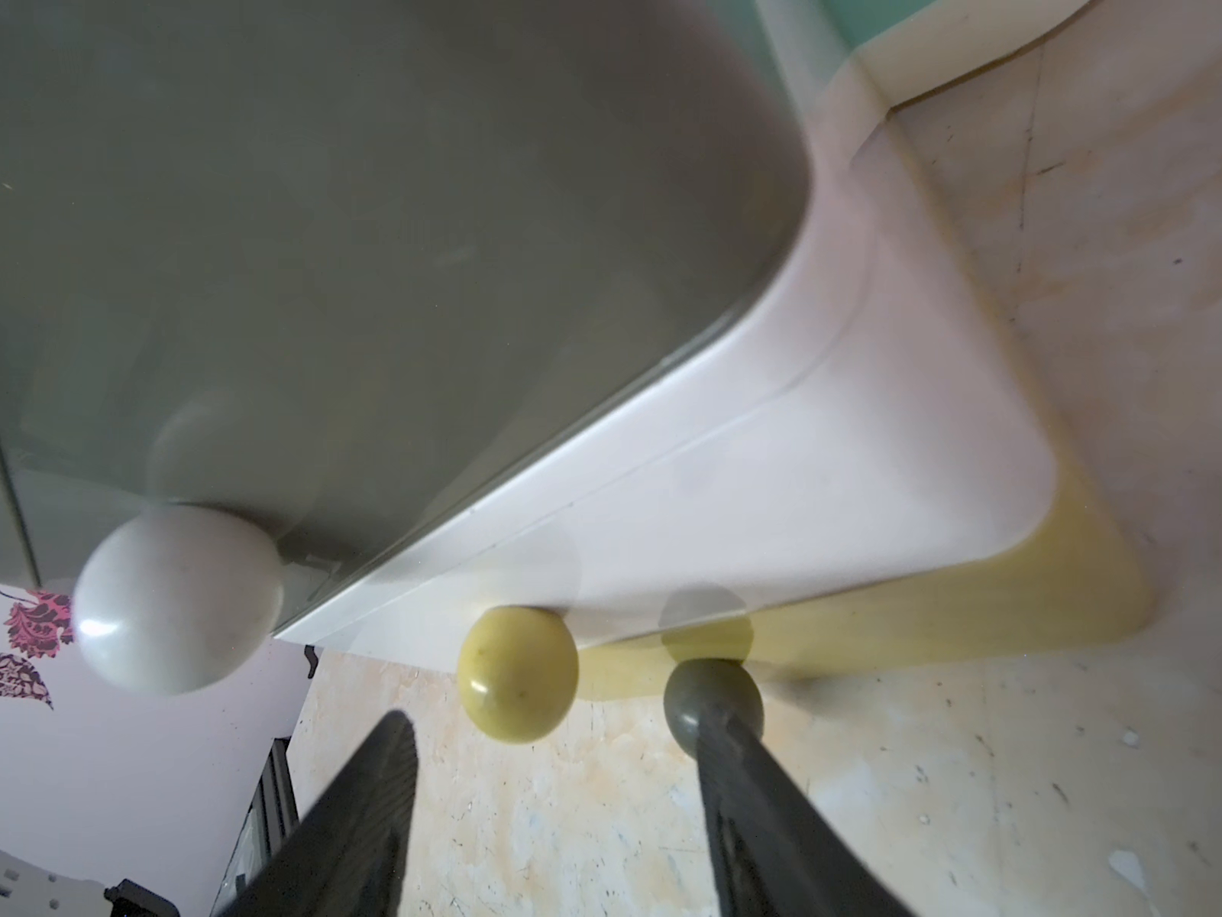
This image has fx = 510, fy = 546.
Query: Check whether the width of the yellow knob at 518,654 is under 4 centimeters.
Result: yes
